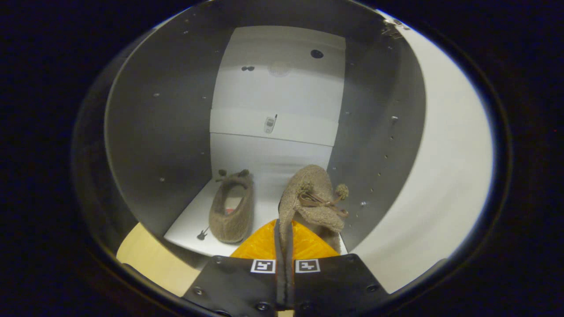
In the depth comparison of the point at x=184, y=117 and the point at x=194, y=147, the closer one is the point at x=184, y=117.
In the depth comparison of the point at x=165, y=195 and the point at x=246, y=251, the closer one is the point at x=246, y=251.
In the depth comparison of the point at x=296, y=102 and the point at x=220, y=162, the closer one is the point at x=296, y=102.
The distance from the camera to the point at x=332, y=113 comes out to 14.2 inches.
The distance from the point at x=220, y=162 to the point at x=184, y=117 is 8.1 inches.
